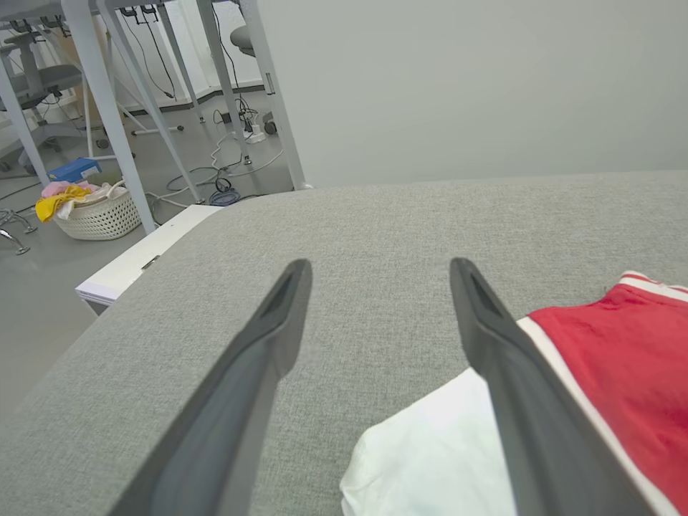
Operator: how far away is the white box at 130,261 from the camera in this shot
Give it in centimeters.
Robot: 76.5 cm
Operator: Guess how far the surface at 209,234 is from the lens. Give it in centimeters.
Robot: 39.9 cm
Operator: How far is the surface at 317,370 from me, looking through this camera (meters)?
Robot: 0.216 m
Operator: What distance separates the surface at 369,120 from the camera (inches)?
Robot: 23.9 in
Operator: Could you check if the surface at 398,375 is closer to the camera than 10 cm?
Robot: nope
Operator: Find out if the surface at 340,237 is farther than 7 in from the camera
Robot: yep
